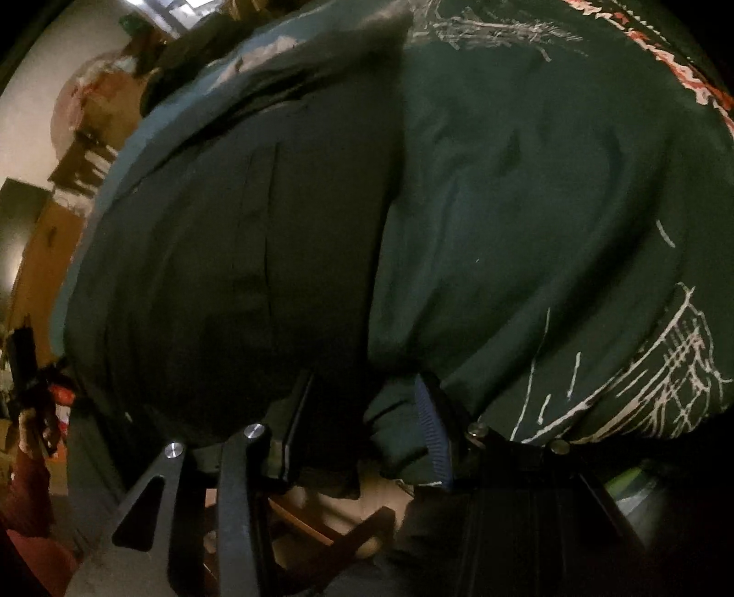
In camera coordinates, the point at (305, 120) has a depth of 16.2 cm.
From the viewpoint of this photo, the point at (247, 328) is 13.7 cm away.
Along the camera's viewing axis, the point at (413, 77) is 14.8 cm out.
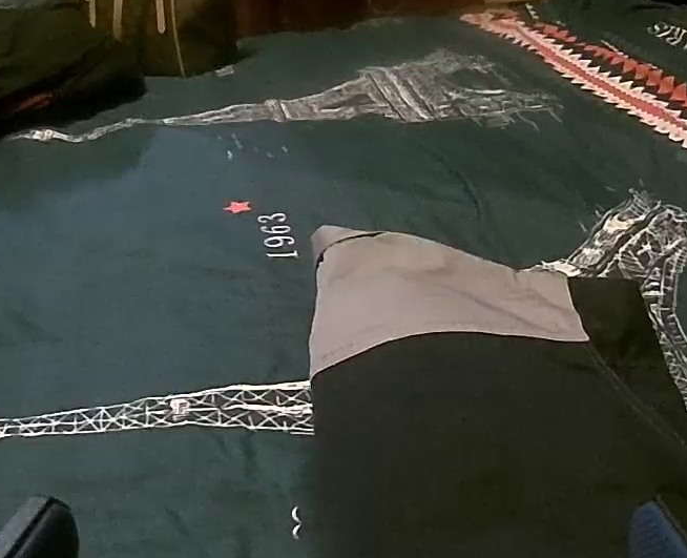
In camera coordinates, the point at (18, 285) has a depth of 57.5 cm.
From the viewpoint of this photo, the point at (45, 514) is 9.5 cm away.
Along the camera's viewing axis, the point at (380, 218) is 64.2 cm out.
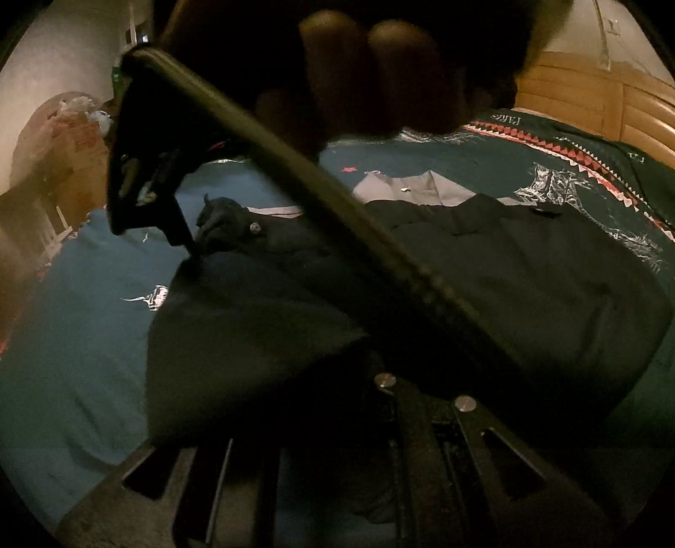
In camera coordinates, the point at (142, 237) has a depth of 30.9 cm.
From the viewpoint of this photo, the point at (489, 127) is 70.8 cm away.
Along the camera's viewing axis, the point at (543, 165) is 39.7 cm out.
